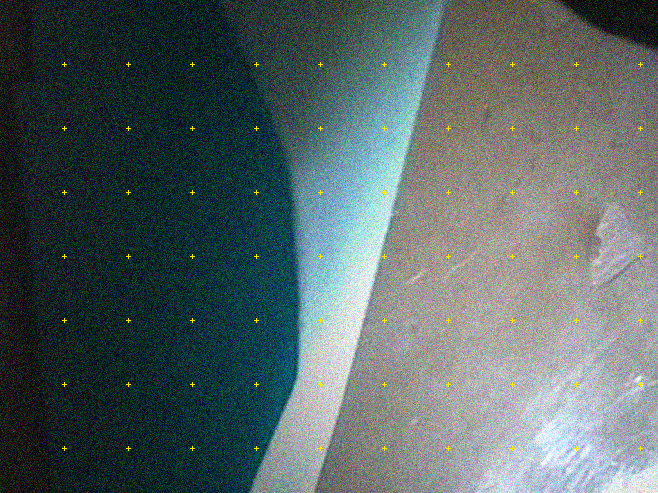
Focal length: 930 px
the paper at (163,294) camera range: 0.089 metres
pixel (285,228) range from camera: 0.097 metres
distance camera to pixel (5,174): 0.077 metres
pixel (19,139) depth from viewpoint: 0.077 metres
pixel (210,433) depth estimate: 0.096 metres
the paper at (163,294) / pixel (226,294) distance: 0.007 metres
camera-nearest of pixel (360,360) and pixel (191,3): Pixel (191,3)
